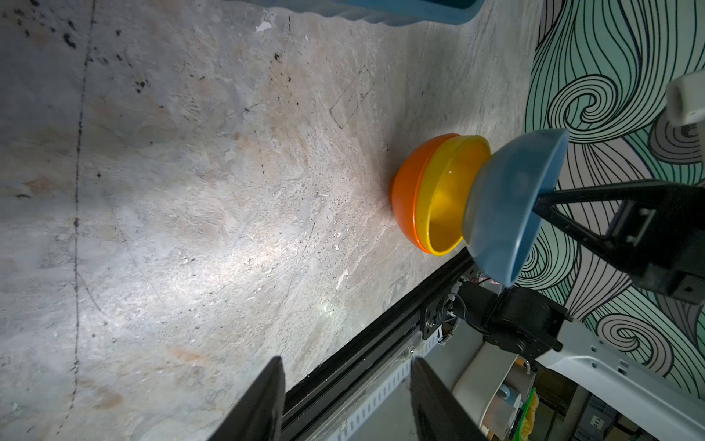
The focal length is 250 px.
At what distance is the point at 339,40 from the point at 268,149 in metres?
0.100

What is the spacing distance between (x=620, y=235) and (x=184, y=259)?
12.83 inches

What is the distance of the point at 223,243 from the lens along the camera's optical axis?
0.172 m

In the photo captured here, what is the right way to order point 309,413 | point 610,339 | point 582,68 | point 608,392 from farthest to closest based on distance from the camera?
point 610,339 → point 582,68 → point 608,392 → point 309,413

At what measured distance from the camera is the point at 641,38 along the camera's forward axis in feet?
1.349

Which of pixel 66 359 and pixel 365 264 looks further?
pixel 365 264

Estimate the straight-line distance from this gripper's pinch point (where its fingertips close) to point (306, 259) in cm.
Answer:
13.6

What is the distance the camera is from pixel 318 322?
0.252m

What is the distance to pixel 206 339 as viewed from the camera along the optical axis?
0.593ft

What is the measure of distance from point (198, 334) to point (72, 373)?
0.200ft

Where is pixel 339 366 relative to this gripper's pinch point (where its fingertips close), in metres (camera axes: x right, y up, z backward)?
(-0.008, -0.102, -0.196)

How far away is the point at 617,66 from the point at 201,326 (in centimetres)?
71.9

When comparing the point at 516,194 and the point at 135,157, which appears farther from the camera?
the point at 516,194

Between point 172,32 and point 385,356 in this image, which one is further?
point 385,356

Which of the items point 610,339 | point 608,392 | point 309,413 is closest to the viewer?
point 309,413

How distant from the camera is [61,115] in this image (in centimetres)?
11.2

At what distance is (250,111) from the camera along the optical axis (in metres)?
0.164

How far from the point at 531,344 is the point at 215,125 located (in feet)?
1.423

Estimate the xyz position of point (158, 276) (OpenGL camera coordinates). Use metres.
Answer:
(-0.116, -0.028, -0.152)

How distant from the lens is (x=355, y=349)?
12.14 inches

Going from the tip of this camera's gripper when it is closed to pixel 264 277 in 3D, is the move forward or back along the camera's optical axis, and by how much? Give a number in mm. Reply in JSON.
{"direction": "forward", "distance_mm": 106}

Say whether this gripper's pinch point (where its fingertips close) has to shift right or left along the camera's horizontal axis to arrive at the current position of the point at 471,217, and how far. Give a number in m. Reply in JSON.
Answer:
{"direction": "right", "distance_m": 0.110}

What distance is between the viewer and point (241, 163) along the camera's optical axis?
0.168m

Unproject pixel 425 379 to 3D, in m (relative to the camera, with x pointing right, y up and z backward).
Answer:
(0.025, -0.046, -0.080)

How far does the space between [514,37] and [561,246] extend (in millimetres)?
441

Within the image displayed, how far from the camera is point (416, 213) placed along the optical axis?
21.7 centimetres

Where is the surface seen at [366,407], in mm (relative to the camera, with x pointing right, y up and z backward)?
(27, -236, -345)
